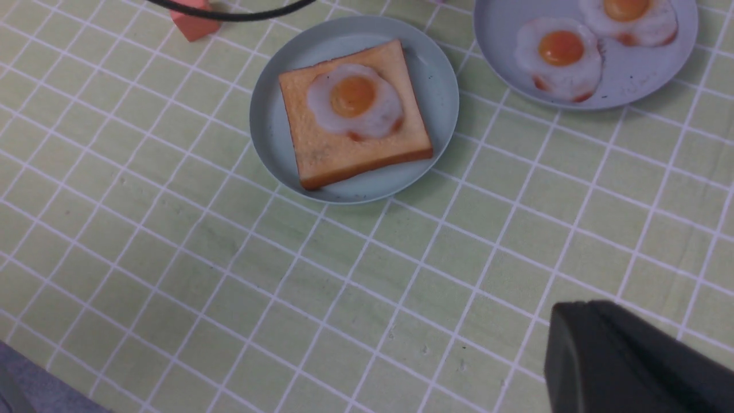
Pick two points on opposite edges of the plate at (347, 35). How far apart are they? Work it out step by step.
True size ≈ 18.6 cm
Edges: (250, 110), (458, 110)
Size in the image = 458 - 250 = 208 px
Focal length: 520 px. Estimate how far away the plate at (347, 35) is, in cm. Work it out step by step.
Distance = focal length * true size / size in the image = 520 * 18.6 / 208 = 46.5 cm
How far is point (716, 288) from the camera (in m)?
0.386
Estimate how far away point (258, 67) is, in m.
0.508
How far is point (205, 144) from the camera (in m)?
0.487
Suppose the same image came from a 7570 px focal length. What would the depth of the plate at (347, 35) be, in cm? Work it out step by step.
Distance = focal length * true size / size in the image = 7570 * 18.6 / 208 = 676.9 cm
